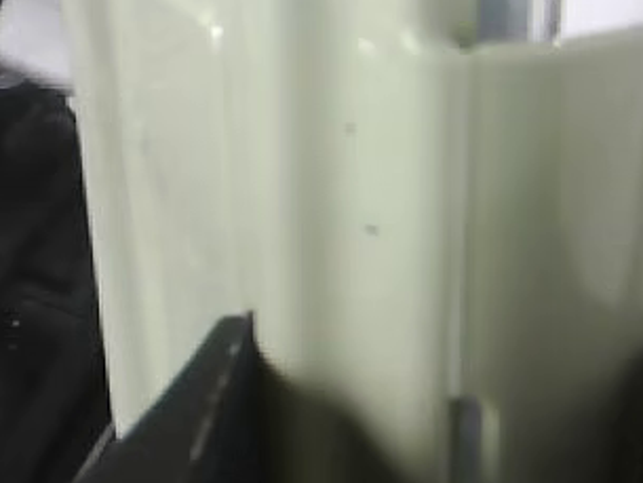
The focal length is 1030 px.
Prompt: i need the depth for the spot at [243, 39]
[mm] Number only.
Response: 109

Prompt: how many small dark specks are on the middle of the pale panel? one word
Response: Two

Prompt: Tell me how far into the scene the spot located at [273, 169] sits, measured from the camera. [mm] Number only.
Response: 107

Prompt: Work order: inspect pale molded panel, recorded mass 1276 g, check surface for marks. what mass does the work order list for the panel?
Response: 1276 g

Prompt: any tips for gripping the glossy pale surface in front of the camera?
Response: Close on it gently with soft contact, since the glossy finish could slip or scratch.

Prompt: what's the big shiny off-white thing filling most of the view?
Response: It looks like a glossy, molded panel or housing with vertical ridges, but I can't tell what it belongs to.

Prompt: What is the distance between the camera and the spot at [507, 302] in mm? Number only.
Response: 97

